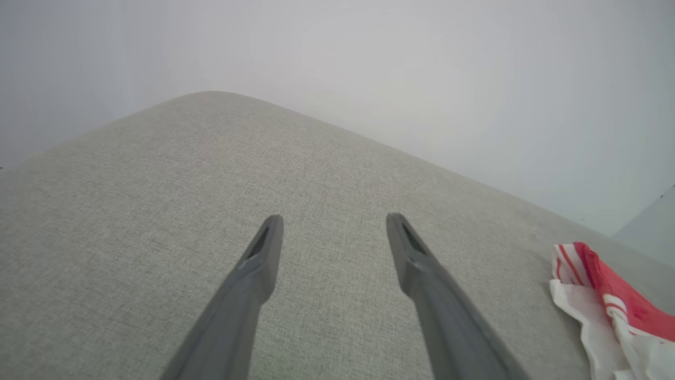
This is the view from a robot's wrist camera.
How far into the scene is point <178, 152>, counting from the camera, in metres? 0.271 metres
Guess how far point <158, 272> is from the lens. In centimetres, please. 17.0 centimetres
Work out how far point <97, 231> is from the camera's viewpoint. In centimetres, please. 17.9 centimetres
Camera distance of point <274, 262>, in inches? 3.4 inches
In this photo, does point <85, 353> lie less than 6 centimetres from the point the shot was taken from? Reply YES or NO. NO
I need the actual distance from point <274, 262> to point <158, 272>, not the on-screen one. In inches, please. 5.2 inches
